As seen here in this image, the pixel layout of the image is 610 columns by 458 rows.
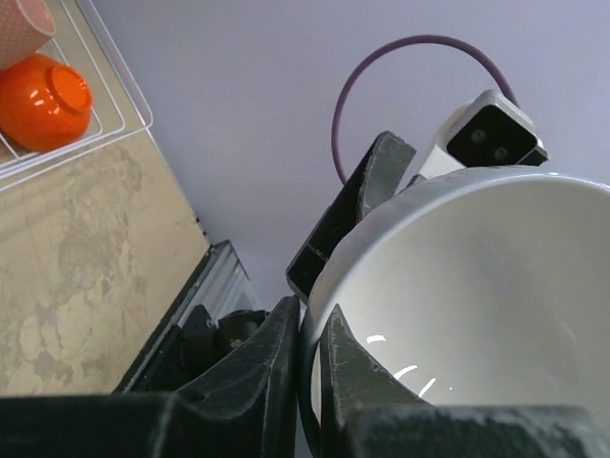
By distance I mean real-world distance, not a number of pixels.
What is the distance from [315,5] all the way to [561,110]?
44.9 cm

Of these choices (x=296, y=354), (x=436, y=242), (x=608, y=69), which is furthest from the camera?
(x=608, y=69)

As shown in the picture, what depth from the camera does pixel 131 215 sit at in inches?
26.00

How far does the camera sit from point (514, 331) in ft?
0.57

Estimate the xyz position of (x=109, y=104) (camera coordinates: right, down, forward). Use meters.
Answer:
(-0.297, -0.189, 0.692)

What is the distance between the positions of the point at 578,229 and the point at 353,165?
26.55 inches

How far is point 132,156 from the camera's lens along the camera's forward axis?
70.7 centimetres

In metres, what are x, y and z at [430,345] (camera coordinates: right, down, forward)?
(0.052, 0.048, 0.177)

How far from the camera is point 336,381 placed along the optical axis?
0.08 m

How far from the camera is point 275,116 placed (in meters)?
0.79

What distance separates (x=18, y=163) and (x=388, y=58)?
54.5cm

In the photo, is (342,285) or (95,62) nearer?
(342,285)

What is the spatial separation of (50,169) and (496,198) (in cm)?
54.5

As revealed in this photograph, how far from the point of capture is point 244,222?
0.89 meters

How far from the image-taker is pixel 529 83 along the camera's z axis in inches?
27.98

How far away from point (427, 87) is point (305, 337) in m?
0.71

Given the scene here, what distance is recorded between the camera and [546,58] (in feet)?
2.27

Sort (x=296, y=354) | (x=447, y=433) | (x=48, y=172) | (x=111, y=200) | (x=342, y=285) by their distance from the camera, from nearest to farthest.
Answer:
(x=447, y=433)
(x=296, y=354)
(x=342, y=285)
(x=48, y=172)
(x=111, y=200)

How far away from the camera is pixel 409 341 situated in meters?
0.17

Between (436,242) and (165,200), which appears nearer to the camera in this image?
(436,242)

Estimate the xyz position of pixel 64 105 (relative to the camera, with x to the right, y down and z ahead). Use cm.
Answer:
(-25.2, -12.9, 47.9)

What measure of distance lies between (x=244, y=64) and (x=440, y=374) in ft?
2.27
